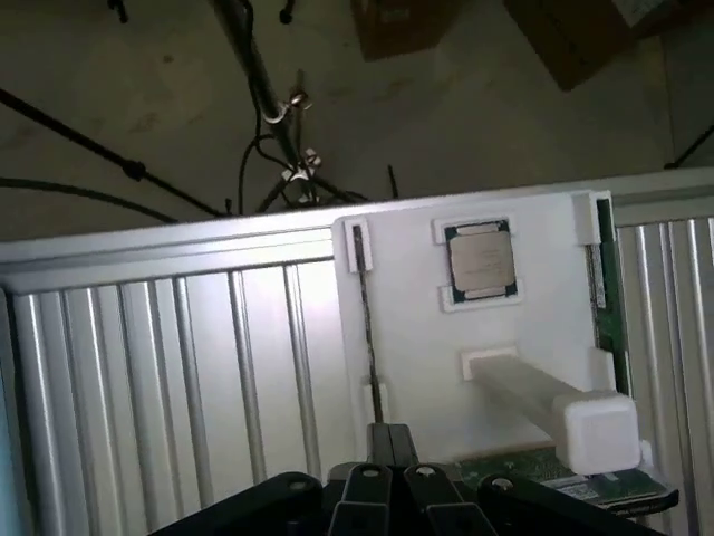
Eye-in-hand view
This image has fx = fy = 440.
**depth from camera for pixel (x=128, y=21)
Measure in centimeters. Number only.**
113.7

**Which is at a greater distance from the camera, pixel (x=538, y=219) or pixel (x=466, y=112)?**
pixel (x=466, y=112)

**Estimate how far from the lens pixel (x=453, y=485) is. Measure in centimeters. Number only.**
10.2

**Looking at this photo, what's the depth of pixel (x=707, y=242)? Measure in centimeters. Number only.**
33.1

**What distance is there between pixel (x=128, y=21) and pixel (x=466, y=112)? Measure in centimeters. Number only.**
92.2

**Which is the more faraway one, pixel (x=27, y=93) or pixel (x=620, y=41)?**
pixel (x=27, y=93)

